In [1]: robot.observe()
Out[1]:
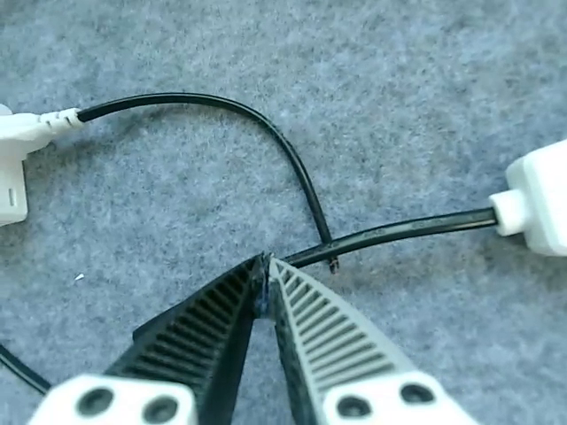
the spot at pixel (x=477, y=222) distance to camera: 11.1 cm
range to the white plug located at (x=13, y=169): 15.4 cm
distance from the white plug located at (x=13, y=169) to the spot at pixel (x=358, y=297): 13.7 cm
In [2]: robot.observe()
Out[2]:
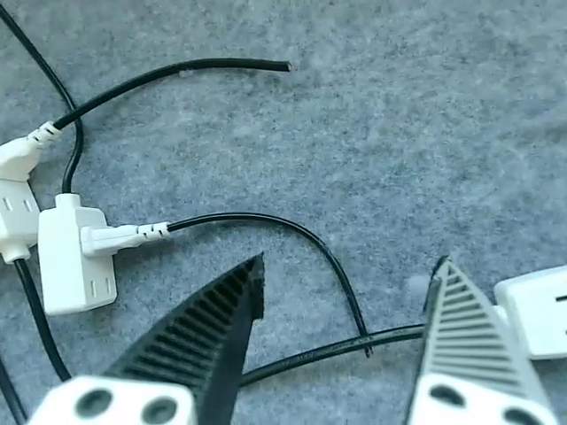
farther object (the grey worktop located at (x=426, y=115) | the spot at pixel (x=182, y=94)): the spot at pixel (x=182, y=94)
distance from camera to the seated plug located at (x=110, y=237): 18.5 cm
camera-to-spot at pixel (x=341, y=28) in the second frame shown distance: 19.1 cm
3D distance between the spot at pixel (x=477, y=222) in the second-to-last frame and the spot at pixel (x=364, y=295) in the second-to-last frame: 4.1 cm
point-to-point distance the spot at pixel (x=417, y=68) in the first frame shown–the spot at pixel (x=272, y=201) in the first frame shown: 6.4 cm
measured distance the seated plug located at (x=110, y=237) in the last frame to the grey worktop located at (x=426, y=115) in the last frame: 15.3 cm
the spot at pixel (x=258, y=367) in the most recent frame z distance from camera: 18.7 cm
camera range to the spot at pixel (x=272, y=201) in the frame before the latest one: 13.9 cm
